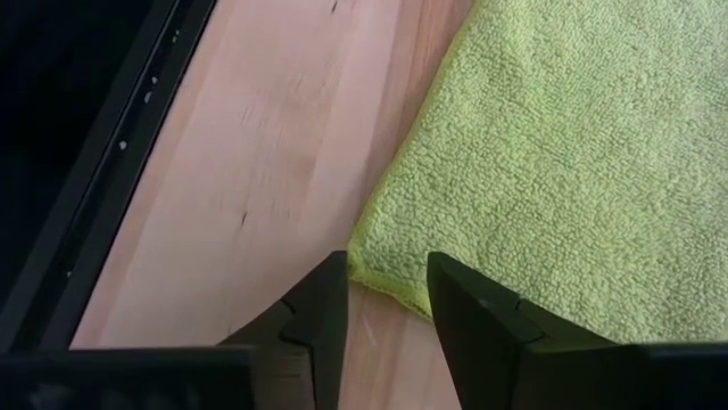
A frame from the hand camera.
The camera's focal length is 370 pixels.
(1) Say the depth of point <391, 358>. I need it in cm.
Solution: 11.8 cm, roughly.
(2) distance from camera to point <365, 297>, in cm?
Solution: I'd say 12.1 cm.
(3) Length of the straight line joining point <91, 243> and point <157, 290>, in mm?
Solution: 24 mm
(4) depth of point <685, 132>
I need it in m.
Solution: It's roughly 0.166 m from the lens.
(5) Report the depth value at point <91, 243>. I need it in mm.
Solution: 110 mm.
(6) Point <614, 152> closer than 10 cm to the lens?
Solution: No
